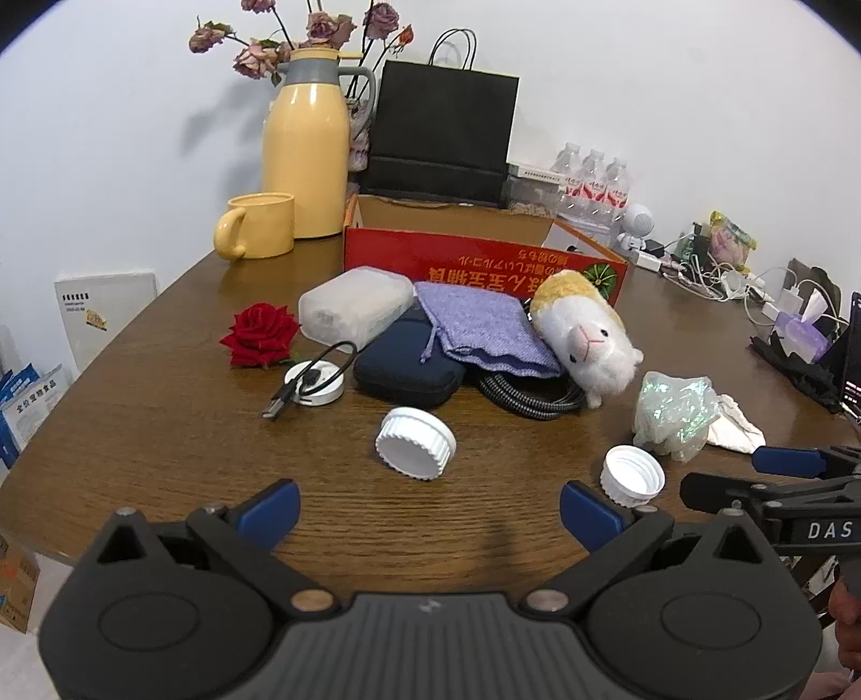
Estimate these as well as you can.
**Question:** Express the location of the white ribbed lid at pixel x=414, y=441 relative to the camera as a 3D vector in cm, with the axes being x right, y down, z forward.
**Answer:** [-0.8, 2.5, 18.9]

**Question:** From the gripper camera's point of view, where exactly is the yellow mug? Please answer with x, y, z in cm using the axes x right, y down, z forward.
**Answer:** [-22.4, -20.6, 44.6]

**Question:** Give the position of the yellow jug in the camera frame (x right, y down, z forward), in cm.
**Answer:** [-17.8, -36.5, 46.5]

